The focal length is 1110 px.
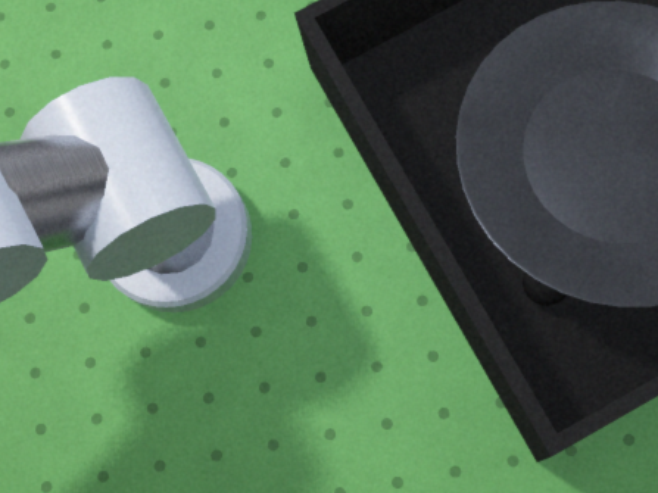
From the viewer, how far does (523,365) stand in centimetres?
92.7

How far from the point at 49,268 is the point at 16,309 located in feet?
0.147

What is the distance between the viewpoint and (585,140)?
0.886 meters

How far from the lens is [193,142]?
100.2 cm

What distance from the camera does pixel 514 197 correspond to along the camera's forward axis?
0.868 meters

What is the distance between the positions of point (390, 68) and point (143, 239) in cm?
33.0

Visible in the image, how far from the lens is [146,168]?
75.6cm

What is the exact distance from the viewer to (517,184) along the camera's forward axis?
34.41 inches

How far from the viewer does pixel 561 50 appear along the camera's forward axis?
903 millimetres

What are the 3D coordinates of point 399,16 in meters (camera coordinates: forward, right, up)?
(0.969, 0.062, 0.202)

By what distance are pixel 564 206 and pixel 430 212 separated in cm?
13.5

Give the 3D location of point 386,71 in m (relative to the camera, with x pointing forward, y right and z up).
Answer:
(0.997, 0.052, 0.158)

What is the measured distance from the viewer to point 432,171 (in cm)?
97.2
